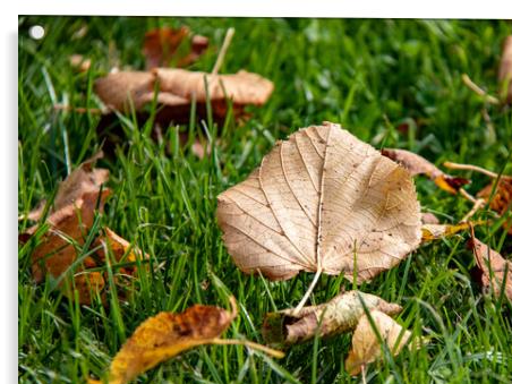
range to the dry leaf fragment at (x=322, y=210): 61.0 cm
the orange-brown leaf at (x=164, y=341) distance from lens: 56.1 cm
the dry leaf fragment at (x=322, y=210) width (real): 8.4 cm
